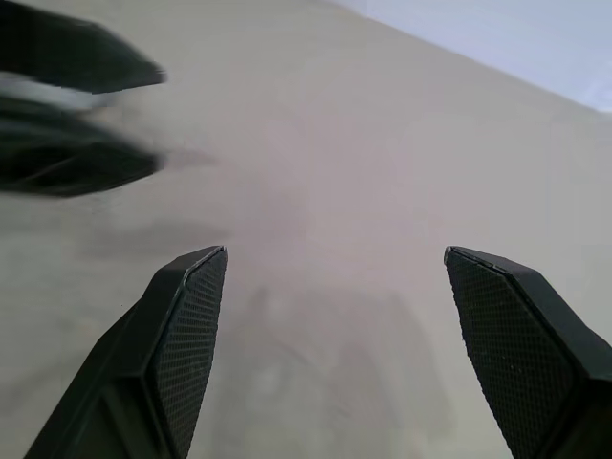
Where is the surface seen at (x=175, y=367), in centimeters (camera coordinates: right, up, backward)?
(-2.3, -2.5, -6.7)

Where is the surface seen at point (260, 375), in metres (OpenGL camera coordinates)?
(-0.017, -0.059, -0.152)

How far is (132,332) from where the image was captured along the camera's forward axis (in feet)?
0.208

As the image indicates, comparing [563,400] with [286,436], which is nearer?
[563,400]

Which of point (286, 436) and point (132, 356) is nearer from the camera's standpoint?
point (132, 356)

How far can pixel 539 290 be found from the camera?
7.2cm

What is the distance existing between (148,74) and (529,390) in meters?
0.182

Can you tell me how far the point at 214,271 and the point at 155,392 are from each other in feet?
0.125

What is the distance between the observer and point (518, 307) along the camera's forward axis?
71 millimetres

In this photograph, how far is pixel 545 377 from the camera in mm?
63

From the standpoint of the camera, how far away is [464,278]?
3.67 inches

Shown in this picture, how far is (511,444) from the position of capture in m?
0.072

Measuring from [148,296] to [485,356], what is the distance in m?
0.071

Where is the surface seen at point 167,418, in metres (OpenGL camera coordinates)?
(-0.023, -0.032, -0.063)

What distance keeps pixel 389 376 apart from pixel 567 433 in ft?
0.333

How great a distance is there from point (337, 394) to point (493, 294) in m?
0.095

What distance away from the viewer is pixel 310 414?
14.5 centimetres

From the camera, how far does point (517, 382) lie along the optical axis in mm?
70

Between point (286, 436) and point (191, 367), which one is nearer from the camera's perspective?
point (191, 367)

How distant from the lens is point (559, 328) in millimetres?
64
